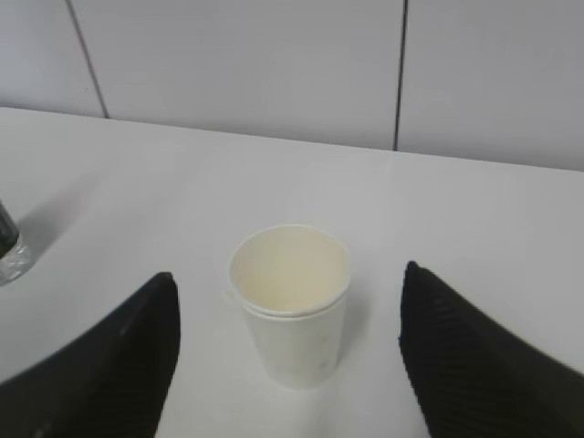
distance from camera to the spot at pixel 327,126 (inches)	21.8
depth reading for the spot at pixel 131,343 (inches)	3.4
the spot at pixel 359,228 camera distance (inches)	16.5
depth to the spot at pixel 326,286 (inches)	11.4
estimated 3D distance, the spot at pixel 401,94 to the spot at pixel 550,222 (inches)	7.9
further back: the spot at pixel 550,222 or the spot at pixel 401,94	spot at pixel 401,94
